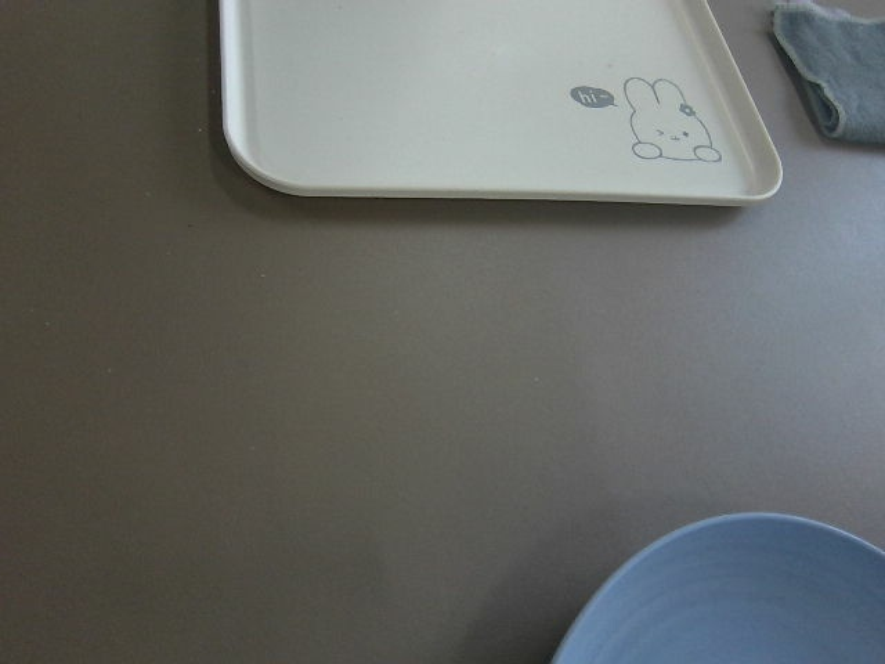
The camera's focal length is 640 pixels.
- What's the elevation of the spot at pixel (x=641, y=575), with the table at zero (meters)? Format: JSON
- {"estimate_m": 0.025}
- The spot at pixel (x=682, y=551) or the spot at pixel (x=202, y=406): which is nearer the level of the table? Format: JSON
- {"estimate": "spot at pixel (x=202, y=406)"}
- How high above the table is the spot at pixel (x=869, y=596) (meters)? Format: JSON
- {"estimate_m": 0.018}
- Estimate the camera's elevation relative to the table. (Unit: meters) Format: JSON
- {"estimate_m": 0.245}
